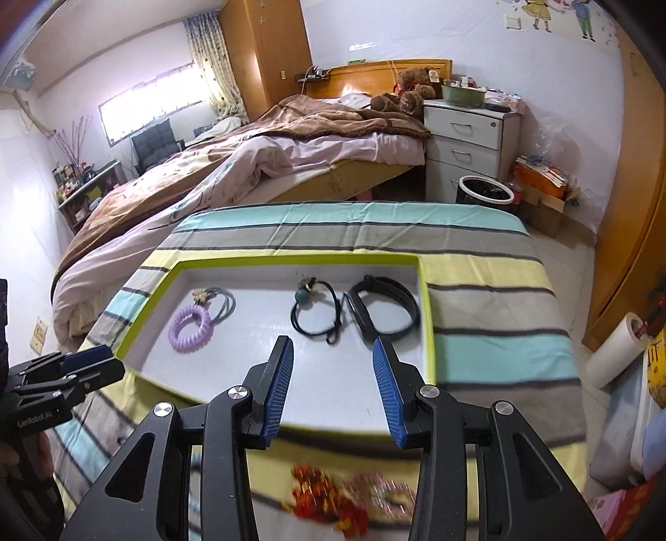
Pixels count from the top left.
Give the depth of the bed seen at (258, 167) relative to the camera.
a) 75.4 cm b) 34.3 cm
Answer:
a
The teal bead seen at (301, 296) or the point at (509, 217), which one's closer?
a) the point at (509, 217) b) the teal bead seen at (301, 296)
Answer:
b
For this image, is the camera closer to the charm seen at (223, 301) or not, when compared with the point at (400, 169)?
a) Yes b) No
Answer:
a
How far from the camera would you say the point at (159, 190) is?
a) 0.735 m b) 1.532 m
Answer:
a
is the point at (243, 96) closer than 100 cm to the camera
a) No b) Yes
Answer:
a
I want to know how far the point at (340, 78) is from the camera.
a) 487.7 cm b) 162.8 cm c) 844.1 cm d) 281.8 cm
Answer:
b
